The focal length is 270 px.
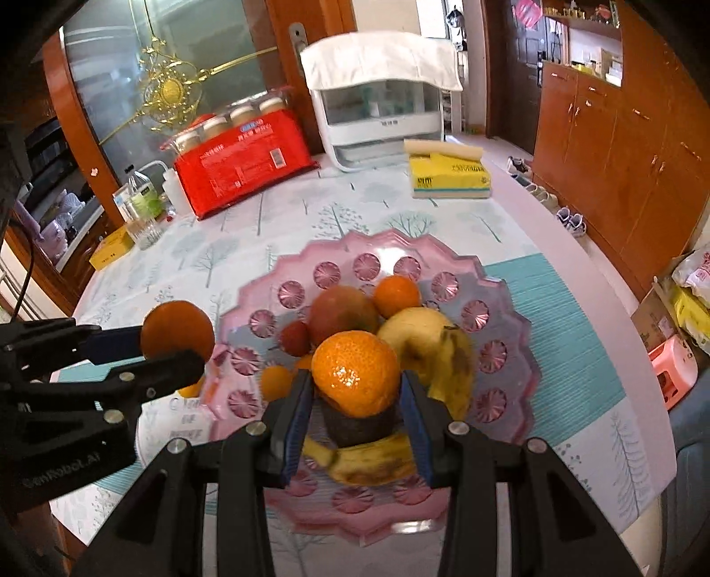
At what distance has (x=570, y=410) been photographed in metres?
0.192

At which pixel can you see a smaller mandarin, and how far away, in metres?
(356,372), 0.108 metres

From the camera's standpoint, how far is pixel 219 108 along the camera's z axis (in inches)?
19.83

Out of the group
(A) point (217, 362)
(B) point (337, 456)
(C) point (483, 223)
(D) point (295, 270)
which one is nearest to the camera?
(B) point (337, 456)

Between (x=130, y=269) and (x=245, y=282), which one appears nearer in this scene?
(x=245, y=282)

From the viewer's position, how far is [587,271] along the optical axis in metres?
0.285

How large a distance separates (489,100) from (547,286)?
315.1 cm

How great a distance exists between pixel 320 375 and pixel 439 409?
5.2 centimetres

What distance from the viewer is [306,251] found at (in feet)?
0.923

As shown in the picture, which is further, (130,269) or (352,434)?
(130,269)

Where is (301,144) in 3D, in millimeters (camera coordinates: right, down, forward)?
(-121, -357, 518)

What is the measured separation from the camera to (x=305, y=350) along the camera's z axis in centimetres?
24.3

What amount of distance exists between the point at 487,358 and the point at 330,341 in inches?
5.99

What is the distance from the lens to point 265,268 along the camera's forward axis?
381 millimetres

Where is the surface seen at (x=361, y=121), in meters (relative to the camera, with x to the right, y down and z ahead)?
(0.011, -0.346, 0.426)

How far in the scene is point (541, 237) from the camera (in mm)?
337

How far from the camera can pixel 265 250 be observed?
40.8cm

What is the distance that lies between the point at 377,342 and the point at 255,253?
1.145 ft
